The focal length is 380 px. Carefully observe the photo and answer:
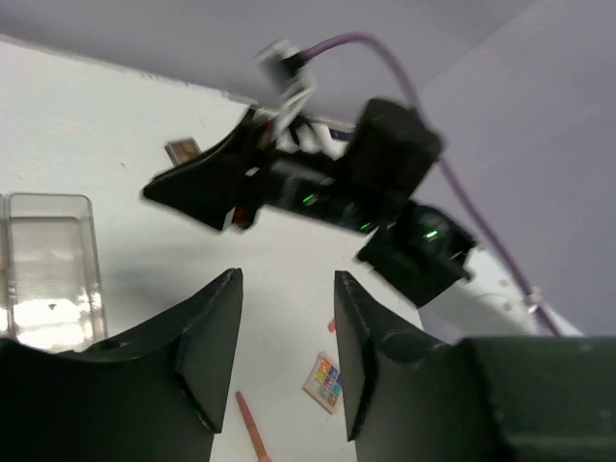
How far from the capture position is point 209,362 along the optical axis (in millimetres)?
101

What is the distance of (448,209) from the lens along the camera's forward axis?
848mm

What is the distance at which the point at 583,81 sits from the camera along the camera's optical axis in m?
0.657

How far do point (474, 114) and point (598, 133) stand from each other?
22.6cm

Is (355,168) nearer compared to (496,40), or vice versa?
(355,168)

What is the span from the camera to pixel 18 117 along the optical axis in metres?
0.475

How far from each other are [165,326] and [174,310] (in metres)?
0.013

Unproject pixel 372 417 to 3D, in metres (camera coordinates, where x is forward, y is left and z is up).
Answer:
(0.073, -0.014, -0.036)

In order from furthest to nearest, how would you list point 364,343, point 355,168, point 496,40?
point 496,40, point 355,168, point 364,343

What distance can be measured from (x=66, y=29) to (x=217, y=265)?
0.399 m

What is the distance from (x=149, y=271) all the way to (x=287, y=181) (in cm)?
28.7

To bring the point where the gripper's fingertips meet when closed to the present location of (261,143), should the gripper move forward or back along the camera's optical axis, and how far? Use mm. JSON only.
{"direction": "forward", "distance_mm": 147}

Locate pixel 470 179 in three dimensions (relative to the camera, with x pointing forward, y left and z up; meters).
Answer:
(0.809, -0.365, 0.119)

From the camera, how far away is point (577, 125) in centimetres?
66.5

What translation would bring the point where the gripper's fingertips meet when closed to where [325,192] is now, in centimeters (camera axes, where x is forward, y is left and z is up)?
(17.2, -2.7, 5.2)

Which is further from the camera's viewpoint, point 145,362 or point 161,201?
point 161,201

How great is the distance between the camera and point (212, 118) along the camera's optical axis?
67.7 cm

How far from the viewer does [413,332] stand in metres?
0.085

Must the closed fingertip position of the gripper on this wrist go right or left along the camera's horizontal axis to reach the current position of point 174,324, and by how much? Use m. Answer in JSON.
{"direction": "left", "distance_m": 0.024}

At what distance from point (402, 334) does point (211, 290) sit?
0.062 m

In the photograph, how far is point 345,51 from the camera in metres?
0.725

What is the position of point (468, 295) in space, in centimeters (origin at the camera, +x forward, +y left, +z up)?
(30.7, -13.7, -5.0)

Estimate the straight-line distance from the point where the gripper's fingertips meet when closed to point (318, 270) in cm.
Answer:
55.6

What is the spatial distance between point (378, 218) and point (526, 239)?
549mm

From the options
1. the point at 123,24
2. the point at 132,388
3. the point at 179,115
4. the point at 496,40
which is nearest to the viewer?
the point at 132,388

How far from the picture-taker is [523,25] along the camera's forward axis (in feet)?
2.388
